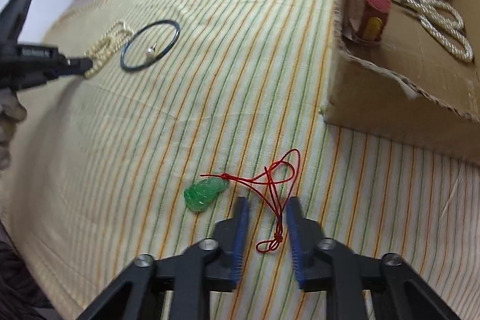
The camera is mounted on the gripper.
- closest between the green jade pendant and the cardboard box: cardboard box
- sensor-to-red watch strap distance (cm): 10
